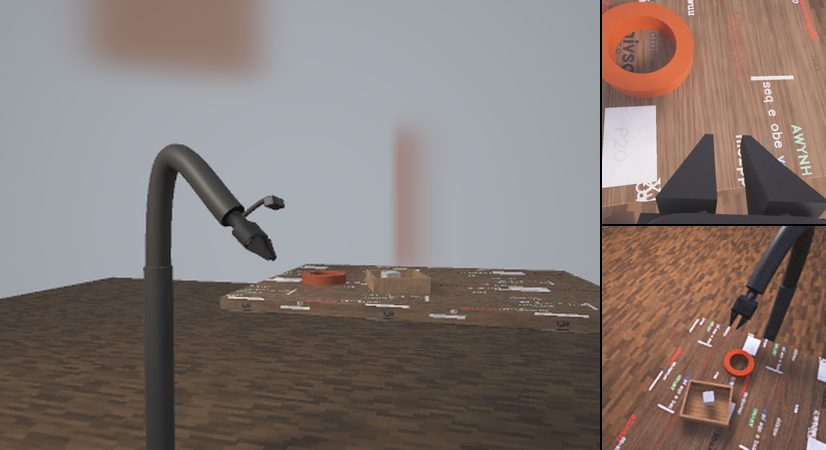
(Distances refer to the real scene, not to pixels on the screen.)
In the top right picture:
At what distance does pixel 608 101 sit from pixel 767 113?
0.634 feet

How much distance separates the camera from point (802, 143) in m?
0.218

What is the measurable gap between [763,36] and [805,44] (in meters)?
0.069

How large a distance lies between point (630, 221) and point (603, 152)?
0.832m

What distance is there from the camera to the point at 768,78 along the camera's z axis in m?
0.231

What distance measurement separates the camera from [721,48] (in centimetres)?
22.8

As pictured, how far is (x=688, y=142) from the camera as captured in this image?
7.55 inches

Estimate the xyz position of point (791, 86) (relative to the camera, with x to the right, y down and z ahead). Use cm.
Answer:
(10.7, -3.6, 23.5)

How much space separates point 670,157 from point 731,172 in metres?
0.071

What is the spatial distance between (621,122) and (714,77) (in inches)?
4.87

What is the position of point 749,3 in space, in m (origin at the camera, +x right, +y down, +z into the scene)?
(0.056, -0.170, 0.256)

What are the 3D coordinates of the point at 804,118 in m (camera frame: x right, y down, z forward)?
(0.120, 0.008, 0.227)

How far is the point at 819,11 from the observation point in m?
1.348

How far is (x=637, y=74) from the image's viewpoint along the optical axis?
17.4 centimetres

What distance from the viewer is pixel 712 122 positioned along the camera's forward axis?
7.97 inches

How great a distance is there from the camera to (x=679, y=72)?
0.183 m

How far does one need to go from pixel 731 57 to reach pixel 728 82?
0.038 metres

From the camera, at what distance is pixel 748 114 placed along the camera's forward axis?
0.213 metres
